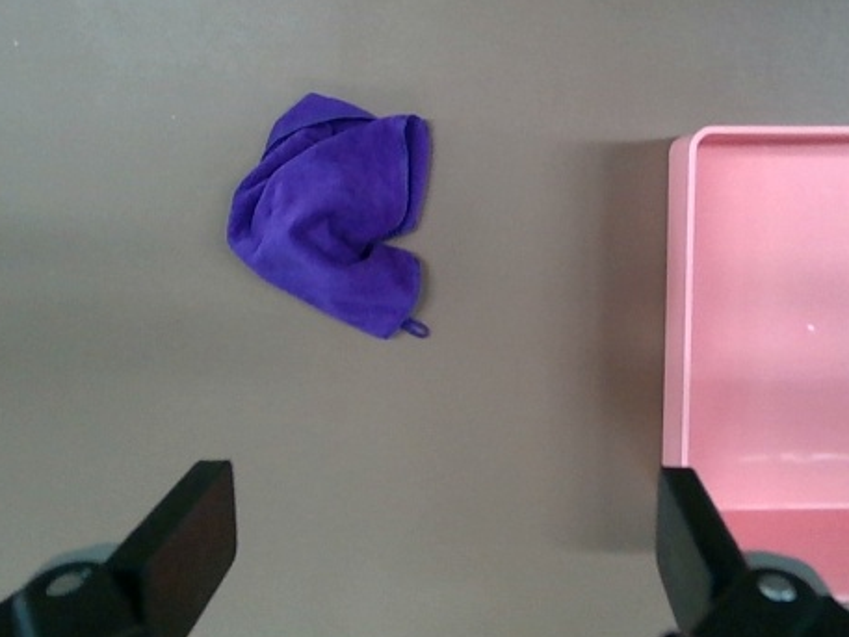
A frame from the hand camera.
lateral correction for the cloth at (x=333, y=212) - left 102 millimetres
the cloth distance along gripper axis - 343 millimetres
TCP vertical move in camera frame for the cloth - up
